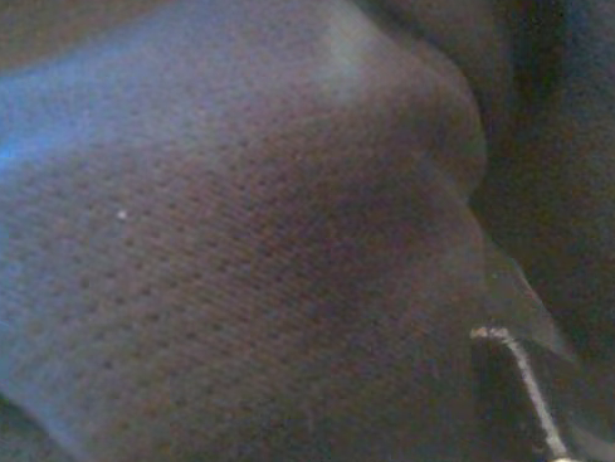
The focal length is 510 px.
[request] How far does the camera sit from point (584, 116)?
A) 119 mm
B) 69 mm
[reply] B
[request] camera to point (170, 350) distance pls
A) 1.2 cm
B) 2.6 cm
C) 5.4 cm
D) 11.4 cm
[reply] C
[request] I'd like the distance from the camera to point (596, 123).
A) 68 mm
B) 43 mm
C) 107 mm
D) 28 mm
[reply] A
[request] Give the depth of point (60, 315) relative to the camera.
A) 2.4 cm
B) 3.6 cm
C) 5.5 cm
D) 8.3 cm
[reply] C
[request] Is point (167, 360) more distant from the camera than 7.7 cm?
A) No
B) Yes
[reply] A
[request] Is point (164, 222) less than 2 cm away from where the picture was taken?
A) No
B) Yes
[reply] A
